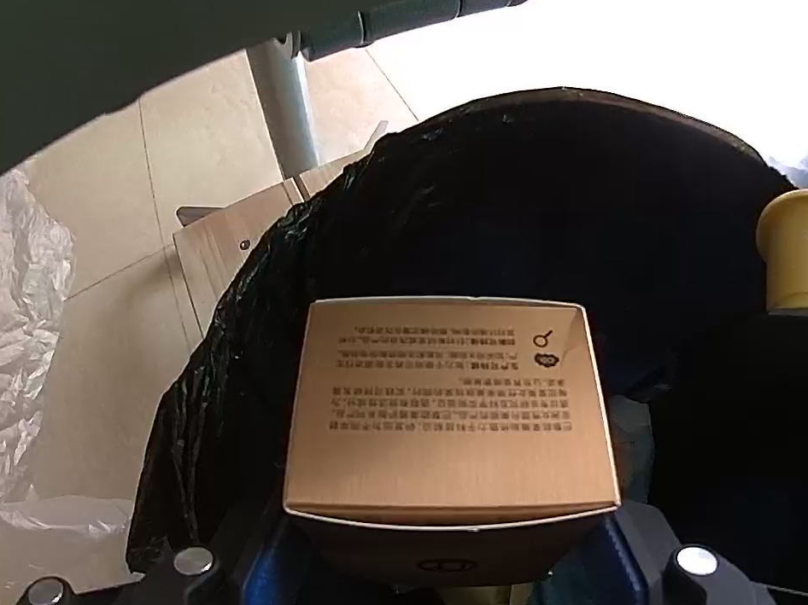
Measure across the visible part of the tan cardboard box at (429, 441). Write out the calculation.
Physical size ≈ 5.5 cm
Edge pixels: (290, 441), (609, 441)
Size in the image = 609 − 290 = 319 px
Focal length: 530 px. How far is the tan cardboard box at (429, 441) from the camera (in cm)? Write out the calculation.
Depth = focal length × physical size / size in the image = 530 × 5.5 / 319 = 9.1 cm
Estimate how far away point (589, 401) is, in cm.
9.2
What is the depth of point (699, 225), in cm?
18.6
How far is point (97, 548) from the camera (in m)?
0.230
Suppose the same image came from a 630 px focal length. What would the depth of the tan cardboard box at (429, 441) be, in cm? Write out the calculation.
Depth = focal length × physical size / size in the image = 630 × 5.5 / 319 = 10.9 cm
